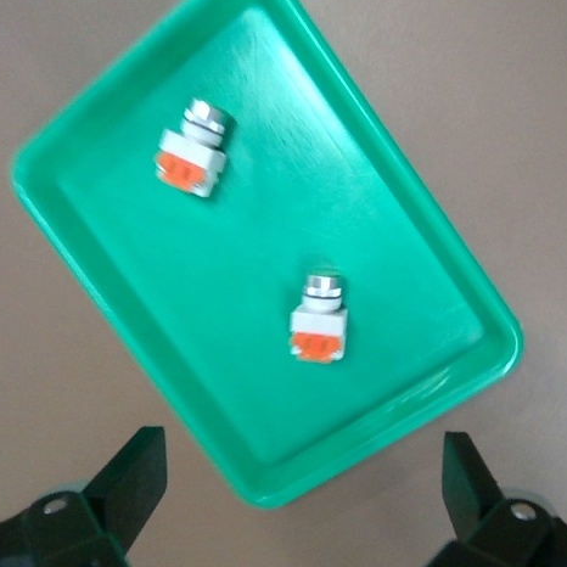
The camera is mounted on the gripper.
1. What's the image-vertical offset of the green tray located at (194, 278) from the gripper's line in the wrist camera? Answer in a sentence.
Shift 0.046 m up to line up.
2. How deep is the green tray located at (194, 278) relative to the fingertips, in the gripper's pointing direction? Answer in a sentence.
That'd be 0.212 m.
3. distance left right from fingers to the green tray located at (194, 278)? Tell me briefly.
Roughly 0.101 m to the left.
